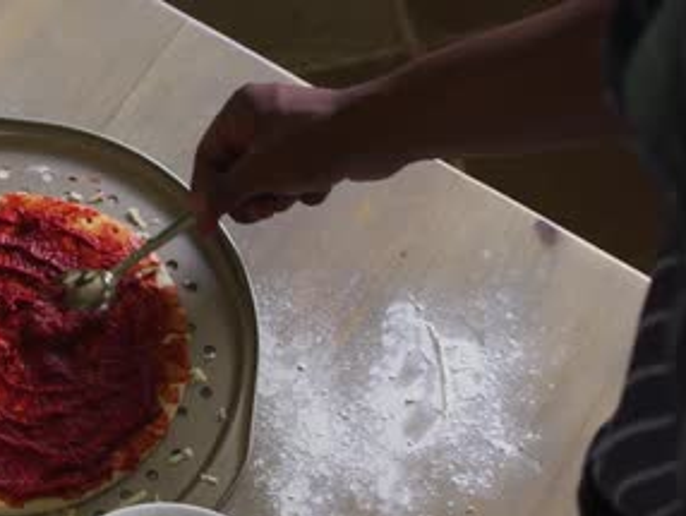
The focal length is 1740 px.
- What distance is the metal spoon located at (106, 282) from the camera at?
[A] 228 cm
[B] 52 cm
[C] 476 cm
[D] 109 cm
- [D] 109 cm
